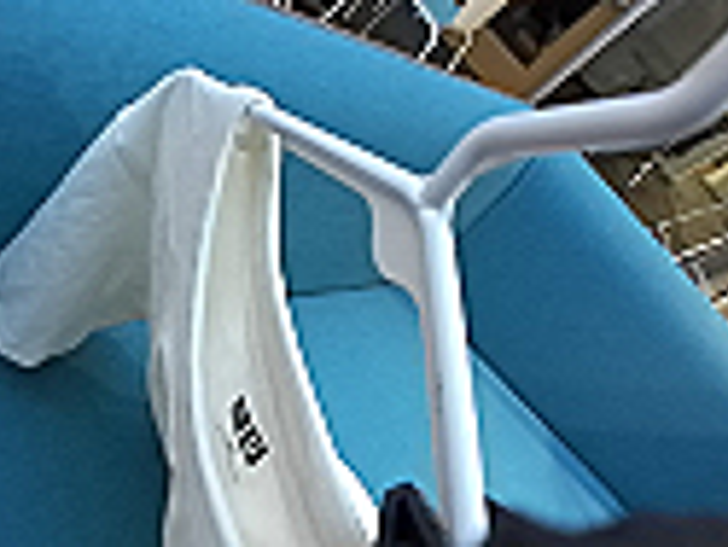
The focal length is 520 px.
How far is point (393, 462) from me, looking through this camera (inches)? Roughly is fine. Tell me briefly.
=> Approximately 27in.
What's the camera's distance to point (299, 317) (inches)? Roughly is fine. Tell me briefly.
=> Approximately 28in.
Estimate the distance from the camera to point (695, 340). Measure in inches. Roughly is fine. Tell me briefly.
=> Estimated at 33in.
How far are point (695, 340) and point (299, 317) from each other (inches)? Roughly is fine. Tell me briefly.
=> About 24in apart.
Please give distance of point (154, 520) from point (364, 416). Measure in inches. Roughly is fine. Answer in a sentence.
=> The distance is about 12in.
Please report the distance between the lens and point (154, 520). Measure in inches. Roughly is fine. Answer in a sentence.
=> Its depth is about 17in.
